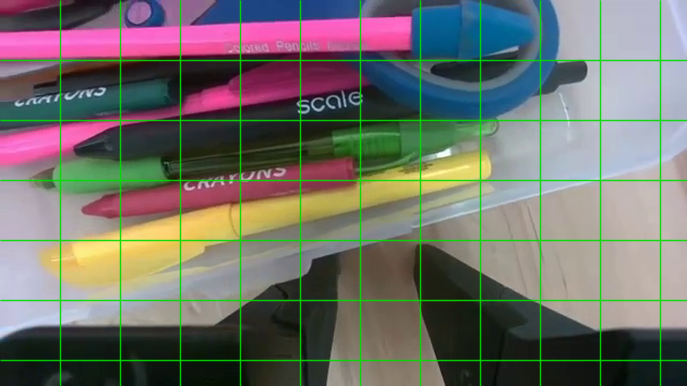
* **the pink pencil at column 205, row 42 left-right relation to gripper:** left
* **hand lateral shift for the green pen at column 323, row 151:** left 1.6 cm
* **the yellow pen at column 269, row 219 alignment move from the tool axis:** left 3.1 cm, up 1.5 cm
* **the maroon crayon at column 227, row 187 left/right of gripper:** left
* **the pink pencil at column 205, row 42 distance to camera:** 7.7 cm
